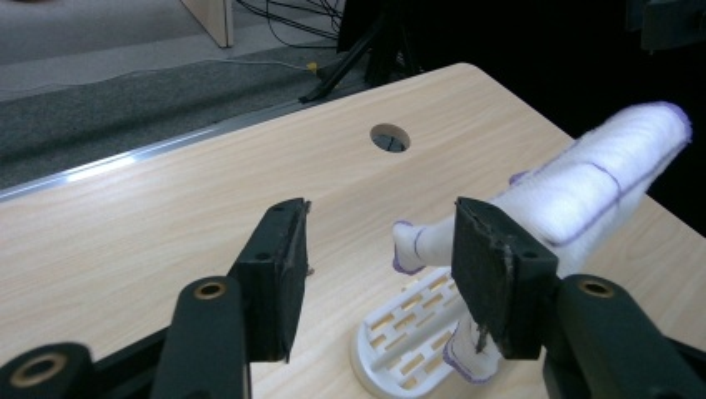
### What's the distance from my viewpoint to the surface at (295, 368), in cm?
25.5

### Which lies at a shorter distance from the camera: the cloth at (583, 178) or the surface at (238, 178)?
cloth at (583, 178)

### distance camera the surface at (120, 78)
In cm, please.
129.6

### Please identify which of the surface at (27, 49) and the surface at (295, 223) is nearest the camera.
surface at (295, 223)

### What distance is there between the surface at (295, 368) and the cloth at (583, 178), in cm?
21.8

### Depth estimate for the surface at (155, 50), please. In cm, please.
143.5

